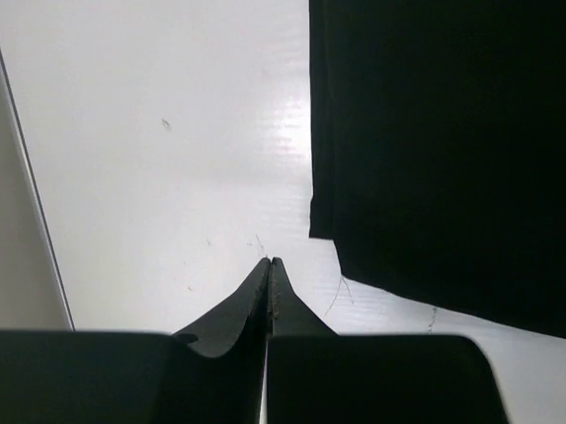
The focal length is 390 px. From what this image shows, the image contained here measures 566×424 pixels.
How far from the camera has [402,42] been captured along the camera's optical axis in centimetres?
17.7

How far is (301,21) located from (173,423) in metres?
0.200

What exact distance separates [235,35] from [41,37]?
0.168 m

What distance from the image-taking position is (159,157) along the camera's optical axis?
0.862 ft

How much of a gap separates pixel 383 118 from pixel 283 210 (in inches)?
3.06

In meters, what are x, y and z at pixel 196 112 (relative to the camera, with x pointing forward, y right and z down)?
(0.240, -0.053, -0.061)

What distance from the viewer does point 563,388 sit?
18.5 cm

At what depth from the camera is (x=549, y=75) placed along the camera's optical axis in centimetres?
15.4

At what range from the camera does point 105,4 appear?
0.820 feet

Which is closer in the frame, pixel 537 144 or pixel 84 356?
pixel 84 356

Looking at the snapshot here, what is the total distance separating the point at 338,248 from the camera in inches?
8.60

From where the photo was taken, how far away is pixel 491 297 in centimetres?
18.3

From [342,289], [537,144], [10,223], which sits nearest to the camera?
[537,144]

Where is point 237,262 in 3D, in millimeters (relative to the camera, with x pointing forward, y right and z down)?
(256, -30, 34)

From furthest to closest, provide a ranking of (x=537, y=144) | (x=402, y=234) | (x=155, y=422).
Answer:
1. (x=402, y=234)
2. (x=537, y=144)
3. (x=155, y=422)

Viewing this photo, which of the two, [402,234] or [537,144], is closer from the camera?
[537,144]

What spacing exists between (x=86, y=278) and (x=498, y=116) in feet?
1.081

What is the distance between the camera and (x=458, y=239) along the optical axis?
0.604 feet

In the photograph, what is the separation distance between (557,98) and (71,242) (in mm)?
349

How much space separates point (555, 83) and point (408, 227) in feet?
0.279

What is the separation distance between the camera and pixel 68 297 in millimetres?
356

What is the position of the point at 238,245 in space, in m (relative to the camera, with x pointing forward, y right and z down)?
(0.252, -0.029, 0.022)

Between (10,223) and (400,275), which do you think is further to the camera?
(10,223)
